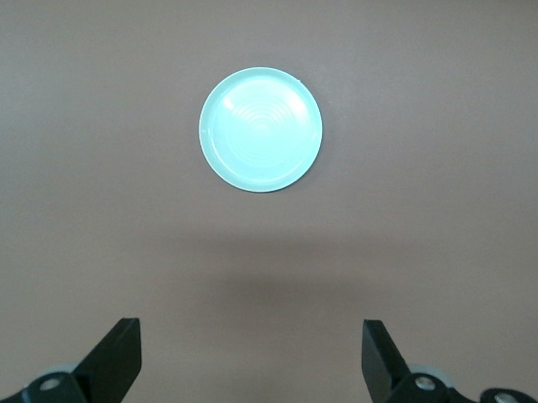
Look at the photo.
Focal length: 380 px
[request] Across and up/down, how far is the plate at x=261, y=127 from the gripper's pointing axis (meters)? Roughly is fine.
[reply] left: 0.01, up: 0.11
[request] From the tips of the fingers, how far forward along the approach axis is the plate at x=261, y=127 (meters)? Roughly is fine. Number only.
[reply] 0.42
